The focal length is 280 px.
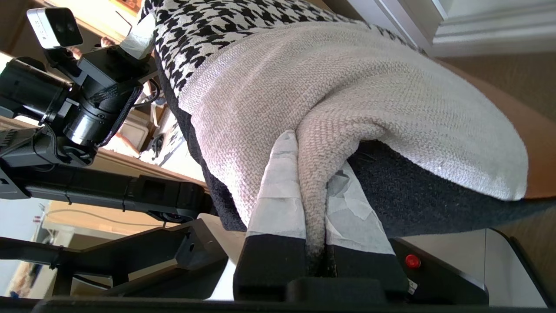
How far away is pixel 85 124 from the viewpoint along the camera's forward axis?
14.58 inches

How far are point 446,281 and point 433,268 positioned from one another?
0.029m

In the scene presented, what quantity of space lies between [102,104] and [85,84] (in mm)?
31

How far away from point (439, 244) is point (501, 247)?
9.9 centimetres

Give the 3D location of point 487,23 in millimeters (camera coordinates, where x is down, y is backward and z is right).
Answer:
(-441, -914, 682)

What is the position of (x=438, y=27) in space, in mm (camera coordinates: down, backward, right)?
(-429, -921, 523)

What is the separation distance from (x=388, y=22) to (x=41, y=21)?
846mm

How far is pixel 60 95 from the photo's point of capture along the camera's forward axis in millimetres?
352

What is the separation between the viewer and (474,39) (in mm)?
927

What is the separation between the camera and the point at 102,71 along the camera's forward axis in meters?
0.335

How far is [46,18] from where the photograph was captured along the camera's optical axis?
0.338 metres

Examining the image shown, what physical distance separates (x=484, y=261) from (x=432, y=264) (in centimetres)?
8.6

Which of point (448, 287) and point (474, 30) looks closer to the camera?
point (448, 287)

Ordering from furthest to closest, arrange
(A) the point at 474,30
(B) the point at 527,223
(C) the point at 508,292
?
(A) the point at 474,30 → (B) the point at 527,223 → (C) the point at 508,292

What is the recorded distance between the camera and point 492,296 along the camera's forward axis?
0.460 metres

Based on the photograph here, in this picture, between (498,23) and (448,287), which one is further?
(498,23)

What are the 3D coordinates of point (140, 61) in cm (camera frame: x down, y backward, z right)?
(-12.4, -36.0, -18.2)

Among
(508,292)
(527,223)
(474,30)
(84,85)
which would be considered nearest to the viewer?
(84,85)

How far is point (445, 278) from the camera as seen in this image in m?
0.514

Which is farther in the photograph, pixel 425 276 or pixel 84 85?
pixel 425 276

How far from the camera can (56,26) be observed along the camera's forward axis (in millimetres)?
345

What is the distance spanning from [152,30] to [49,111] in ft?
0.562

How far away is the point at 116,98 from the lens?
14.07 inches
